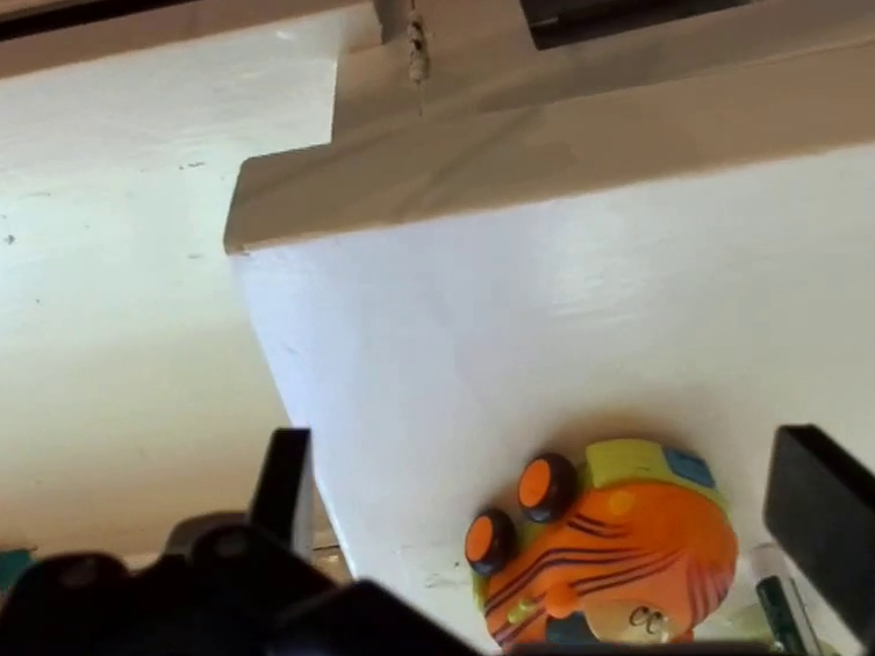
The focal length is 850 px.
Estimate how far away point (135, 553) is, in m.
0.76
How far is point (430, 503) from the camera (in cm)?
38.6
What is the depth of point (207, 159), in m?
0.50
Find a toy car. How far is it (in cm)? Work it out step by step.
Location: (609, 572)
Edges: (465, 548), (734, 537)
Apparent span = sqrt((734 - 465)**2 + (548 - 537)**2) = 269 px
Actual span ~ 11.2 cm
Distance = focal length * actual span / apparent span = 850 * 11.2 / 269 = 35.4 cm
